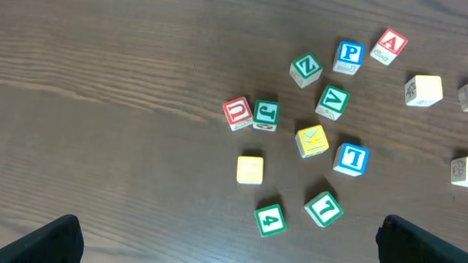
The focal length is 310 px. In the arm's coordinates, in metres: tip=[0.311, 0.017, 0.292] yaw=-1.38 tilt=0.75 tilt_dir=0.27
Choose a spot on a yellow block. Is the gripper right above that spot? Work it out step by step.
Yellow block: pixel (248, 162)
Spot straight below the gripper: (243, 221)
Error right in the image ~ 0.008 m
Error up in the image ~ 0.069 m
Image right, in the arm's axes = (cos(yaw), sin(yaw)) = (cos(-1.38), sin(-1.38)) = (0.190, -0.982)
Image up, in the arm's axes = (-sin(yaw), cos(yaw)) = (0.982, 0.190)
Move = error right * image right + error up * image up = 0.008 * (0.190, -0.982) + 0.069 * (0.982, 0.190) = (0.069, 0.005) m
Target = tip + move = (0.311, 0.017) + (0.069, 0.005) = (0.380, 0.022) m
Length of the move = sqrt(0.069**2 + 0.005**2) = 0.069 m
Lined up (within 0.02 m)? 0.069 >= 0.02, so no
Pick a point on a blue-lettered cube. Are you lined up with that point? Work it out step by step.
Blue-lettered cube: pixel (352, 157)
Spot straight below the gripper: (243, 221)
Error right in the image ~ 0.129 m
Error up in the image ~ 0.074 m
Image right, in the arm's axes = (cos(yaw), sin(yaw)) = (cos(-1.38), sin(-1.38)) = (0.190, -0.982)
Image up, in the arm's axes = (-sin(yaw), cos(yaw)) = (0.982, 0.190)
Move = error right * image right + error up * image up = 0.129 * (0.190, -0.982) + 0.074 * (0.982, 0.190) = (0.097, -0.113) m
Target = tip + move = (0.311, 0.017) + (0.097, -0.113) = (0.408, -0.096) m
Length of the move = sqrt(0.097**2 + (-0.113)**2) = 0.149 m
Lined up (within 0.02 m)? 0.149 >= 0.02, so no
